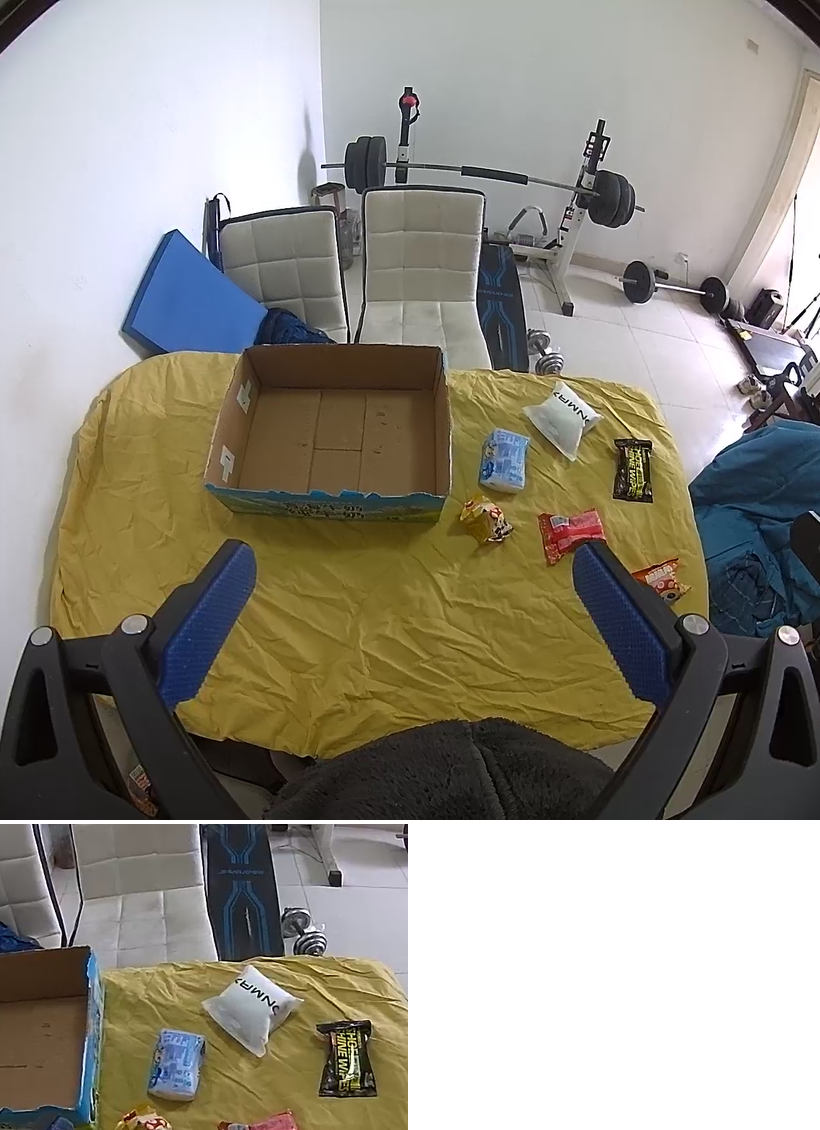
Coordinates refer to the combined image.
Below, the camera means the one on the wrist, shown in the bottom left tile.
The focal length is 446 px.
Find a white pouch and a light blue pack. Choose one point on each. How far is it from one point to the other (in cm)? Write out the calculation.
White pouch: at (251, 1007), depth ≈ 62.7 cm
Light blue pack: at (179, 1063), depth ≈ 57.4 cm
Difference across the image ≈ 11.9 cm
Depth difference = 62.7 − 57.4 = 5.3 cm
Distance = √(difference across the image² + depth difference²) = √(11.9² + 5.3²) = 13.0 cm
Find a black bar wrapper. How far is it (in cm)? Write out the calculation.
Position in the image: (346, 1057)
Opposite edges: (345, 1020), (348, 1097)
Span in pixels = √((348 − 345)² + (1097 − 1020)²) = 77 px
True span ≈ 11.0 cm
Distance = focal length × true span / span in pixels = 446 × 11.0 / 77 = 63.7 cm
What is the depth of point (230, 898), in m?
1.729
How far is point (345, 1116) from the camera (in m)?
0.566
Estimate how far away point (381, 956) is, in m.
1.778
